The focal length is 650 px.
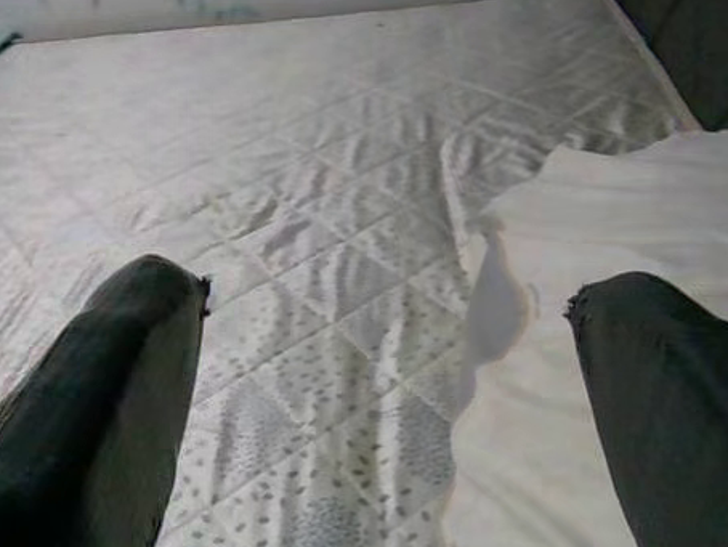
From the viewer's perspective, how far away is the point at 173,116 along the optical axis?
1033mm

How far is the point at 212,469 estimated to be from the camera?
53.3 cm

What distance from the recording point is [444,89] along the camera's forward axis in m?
0.996

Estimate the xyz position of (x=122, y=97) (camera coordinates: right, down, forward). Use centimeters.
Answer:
(-41.9, -30.6, 111.1)

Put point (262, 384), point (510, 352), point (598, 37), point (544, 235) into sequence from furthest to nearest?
point (598, 37), point (262, 384), point (544, 235), point (510, 352)

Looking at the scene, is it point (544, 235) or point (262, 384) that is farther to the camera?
point (262, 384)

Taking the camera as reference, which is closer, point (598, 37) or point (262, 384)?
point (262, 384)

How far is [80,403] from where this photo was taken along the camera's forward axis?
0.209 ft

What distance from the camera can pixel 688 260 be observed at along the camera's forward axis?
403 mm

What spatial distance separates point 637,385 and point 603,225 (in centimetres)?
40.2

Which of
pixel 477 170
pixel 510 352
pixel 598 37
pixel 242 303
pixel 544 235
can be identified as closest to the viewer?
pixel 510 352

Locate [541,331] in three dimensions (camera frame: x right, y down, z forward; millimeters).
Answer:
(112, 36, 416)

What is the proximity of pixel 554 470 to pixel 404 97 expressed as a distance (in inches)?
29.31

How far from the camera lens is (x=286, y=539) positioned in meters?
0.484

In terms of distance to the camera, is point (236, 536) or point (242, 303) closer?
point (236, 536)

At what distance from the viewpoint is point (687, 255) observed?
406 mm

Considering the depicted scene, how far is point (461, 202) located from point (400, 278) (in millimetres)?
148

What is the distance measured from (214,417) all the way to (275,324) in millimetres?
119

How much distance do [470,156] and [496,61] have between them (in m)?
0.273

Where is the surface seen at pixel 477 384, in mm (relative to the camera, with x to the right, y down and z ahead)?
(73, 72, 427)

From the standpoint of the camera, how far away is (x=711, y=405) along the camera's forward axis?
7.1 centimetres

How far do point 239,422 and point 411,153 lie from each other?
45.5 centimetres

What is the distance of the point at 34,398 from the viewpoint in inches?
2.51
